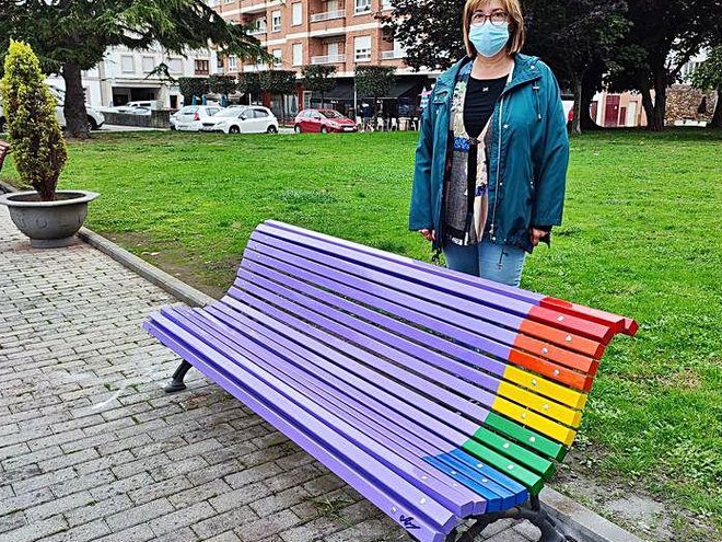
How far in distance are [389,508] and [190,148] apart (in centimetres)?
2017

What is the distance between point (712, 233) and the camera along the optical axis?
312 inches

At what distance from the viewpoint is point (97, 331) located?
5.62 metres

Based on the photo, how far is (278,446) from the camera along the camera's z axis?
12.3 ft

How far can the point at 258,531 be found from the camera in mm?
3023

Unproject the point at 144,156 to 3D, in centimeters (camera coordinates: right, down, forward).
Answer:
(-568, -302, 1925)

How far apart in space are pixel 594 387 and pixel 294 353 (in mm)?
1716

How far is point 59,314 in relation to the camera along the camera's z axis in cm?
604

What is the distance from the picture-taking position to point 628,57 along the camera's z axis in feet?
84.8

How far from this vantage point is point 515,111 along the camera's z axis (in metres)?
3.20

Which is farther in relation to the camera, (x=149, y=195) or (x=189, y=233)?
(x=149, y=195)

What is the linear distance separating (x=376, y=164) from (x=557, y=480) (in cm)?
1313

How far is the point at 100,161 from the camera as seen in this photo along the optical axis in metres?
18.0

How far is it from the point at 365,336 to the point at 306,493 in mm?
758

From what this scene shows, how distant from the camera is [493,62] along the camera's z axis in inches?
132

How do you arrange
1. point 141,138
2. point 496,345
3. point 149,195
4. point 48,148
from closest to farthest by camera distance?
1. point 496,345
2. point 48,148
3. point 149,195
4. point 141,138

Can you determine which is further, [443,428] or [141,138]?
[141,138]

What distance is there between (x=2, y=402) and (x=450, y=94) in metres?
3.14

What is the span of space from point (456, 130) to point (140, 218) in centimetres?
756

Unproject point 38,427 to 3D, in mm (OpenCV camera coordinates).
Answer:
(-1765, 858, 4020)

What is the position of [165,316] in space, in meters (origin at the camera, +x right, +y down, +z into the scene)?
(-1.19, 0.28, 4.46)

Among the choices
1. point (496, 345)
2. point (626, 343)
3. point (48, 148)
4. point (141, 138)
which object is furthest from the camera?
point (141, 138)

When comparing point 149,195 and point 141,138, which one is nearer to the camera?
point 149,195
